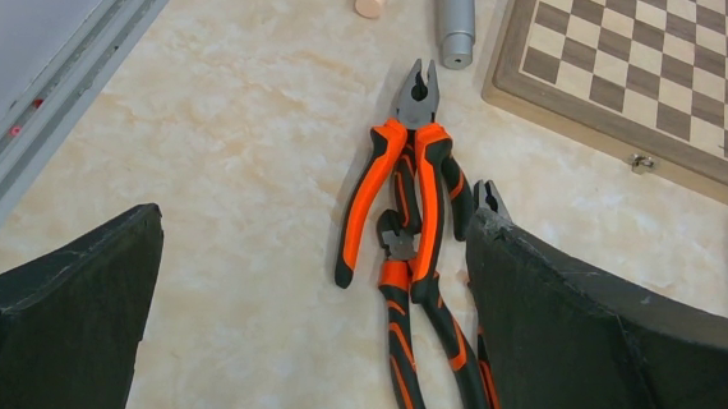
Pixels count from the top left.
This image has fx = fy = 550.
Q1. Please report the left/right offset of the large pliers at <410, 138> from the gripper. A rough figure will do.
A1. 8 centimetres right.

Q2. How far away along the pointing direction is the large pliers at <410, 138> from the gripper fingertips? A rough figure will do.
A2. Roughly 20 centimetres.

